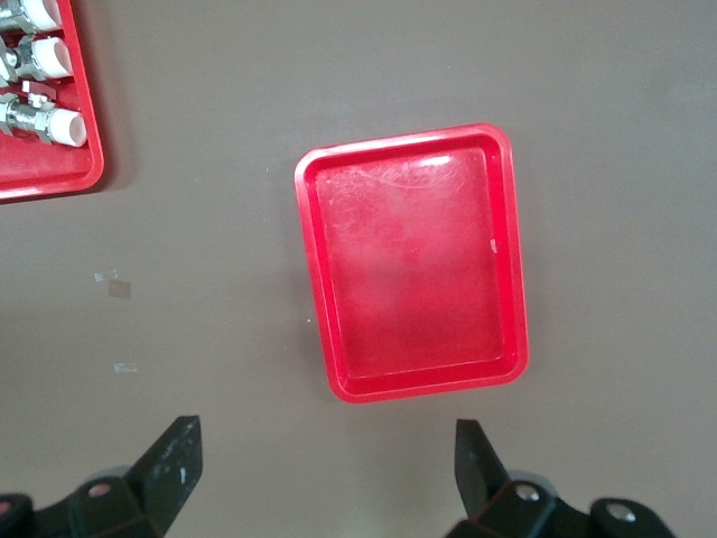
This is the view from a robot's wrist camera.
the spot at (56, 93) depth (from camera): 54 cm.
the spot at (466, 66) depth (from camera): 53 cm.
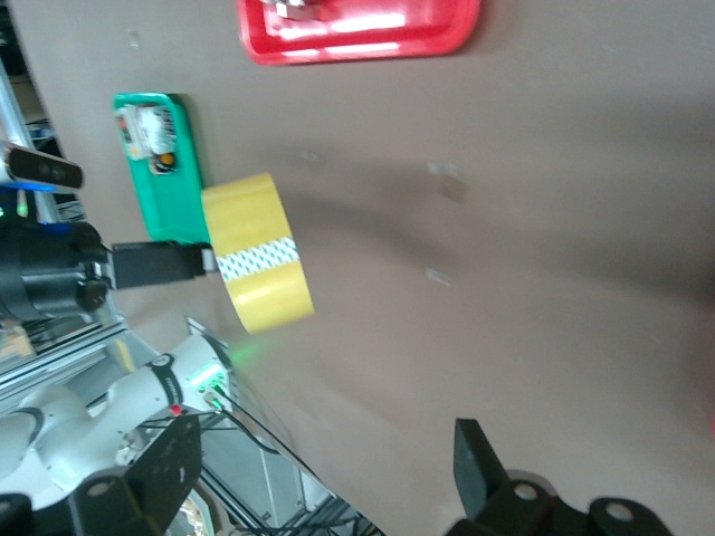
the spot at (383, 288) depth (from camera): 60 cm.
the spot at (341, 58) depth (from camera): 48 cm.
